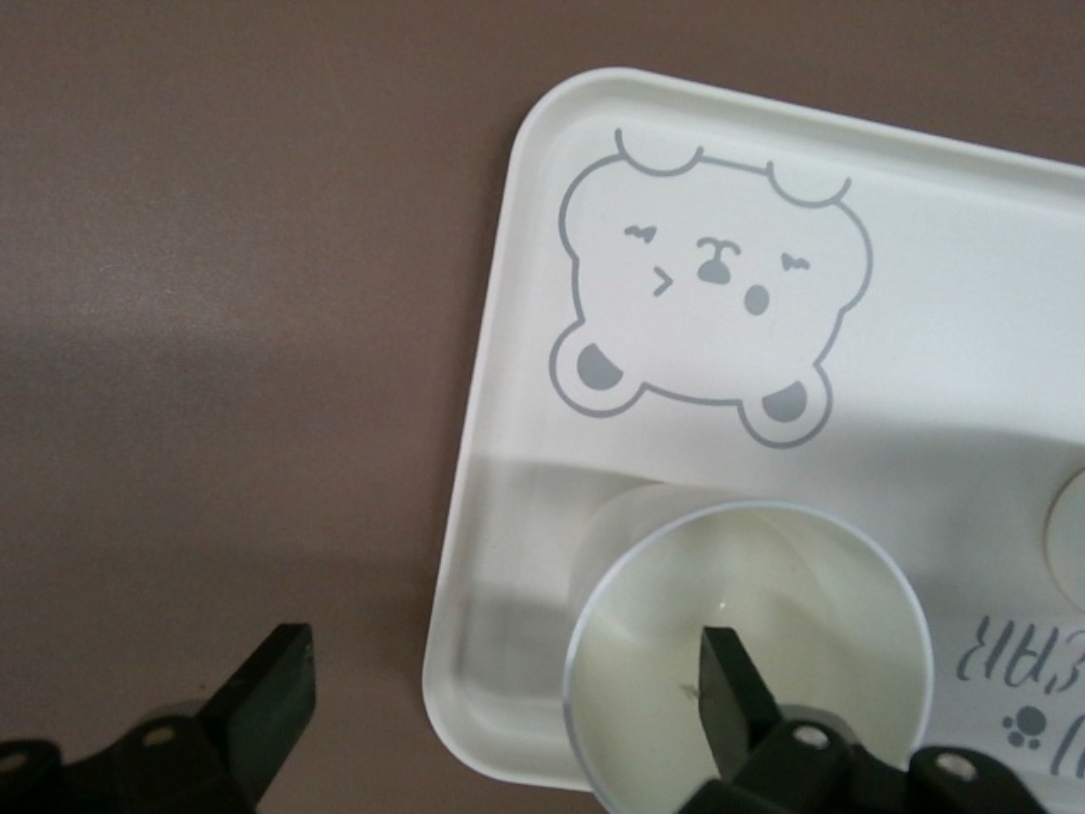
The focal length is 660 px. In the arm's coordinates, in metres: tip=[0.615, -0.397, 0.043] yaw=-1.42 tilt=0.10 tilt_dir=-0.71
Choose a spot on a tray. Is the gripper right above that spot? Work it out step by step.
Tray: at (950, 373)
Where the gripper would land: (505, 604)
Gap right in the image ≈ 0.150 m
Gap up in the image ≈ 0.071 m
Image right, in the arm's axes = (cos(yaw), sin(yaw)) = (cos(-1.42), sin(-1.42)) = (0.150, -0.989)
Image up, in the arm's axes = (-sin(yaw), cos(yaw)) = (0.989, 0.150)
Move = gap right · image right + gap up · image up = 0.150 · (0.150, -0.989) + 0.071 · (0.989, 0.150) = (0.093, -0.138) m
Target = tip + move = (0.615, -0.397) + (0.093, -0.138) = (0.708, -0.535) m
Distance to move = √(0.093² + (-0.138)²) = 0.166 m
Lined up (within 0.02 m)? 0.166 ≥ 0.02, so no
